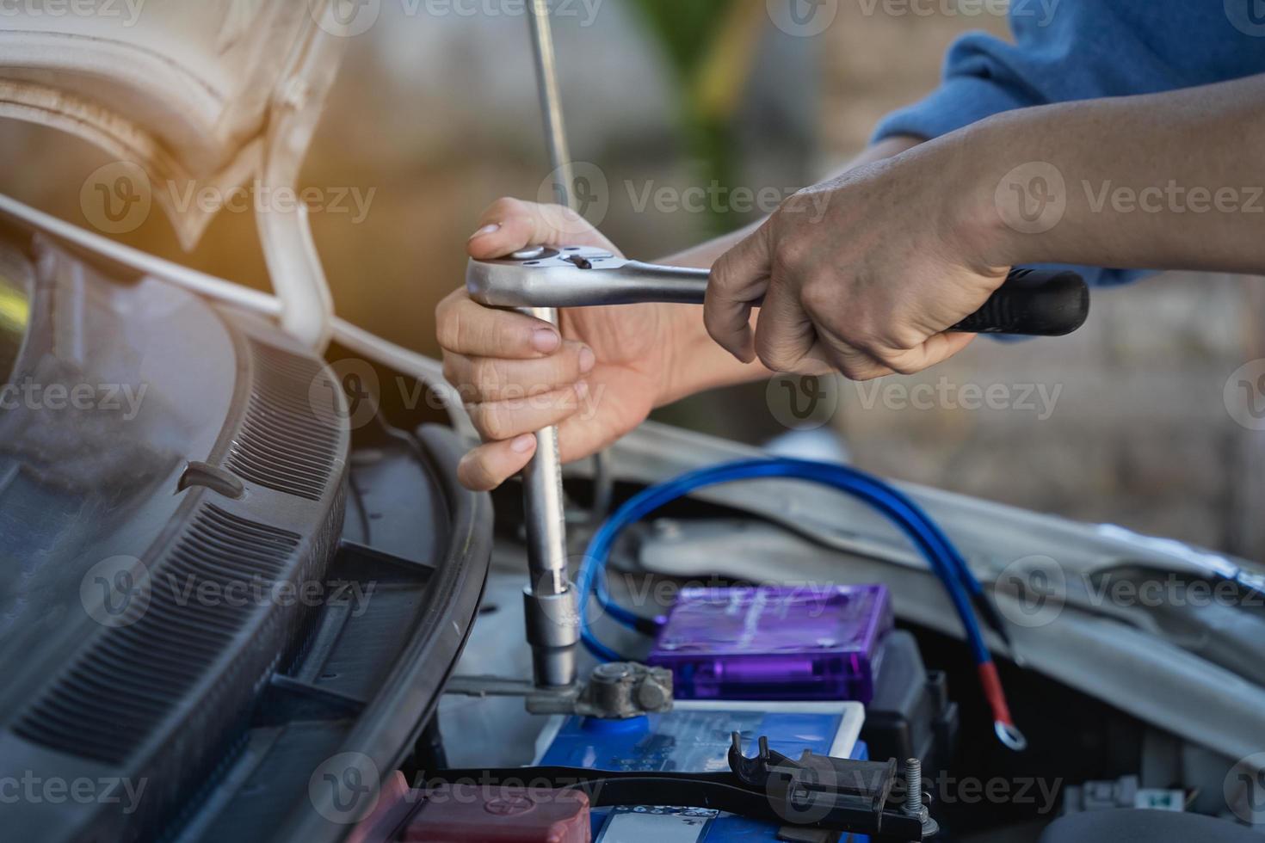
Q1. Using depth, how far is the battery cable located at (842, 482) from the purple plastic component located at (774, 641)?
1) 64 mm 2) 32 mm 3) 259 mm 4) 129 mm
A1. 4) 129 mm

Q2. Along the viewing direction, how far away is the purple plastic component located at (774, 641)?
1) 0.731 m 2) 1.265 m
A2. 1) 0.731 m

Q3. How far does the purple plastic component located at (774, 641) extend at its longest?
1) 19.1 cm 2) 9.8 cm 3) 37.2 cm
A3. 2) 9.8 cm

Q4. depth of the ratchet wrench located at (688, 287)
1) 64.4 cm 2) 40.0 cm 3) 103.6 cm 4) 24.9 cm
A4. 1) 64.4 cm

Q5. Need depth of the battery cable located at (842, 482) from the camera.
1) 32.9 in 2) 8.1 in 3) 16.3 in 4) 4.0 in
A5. 1) 32.9 in

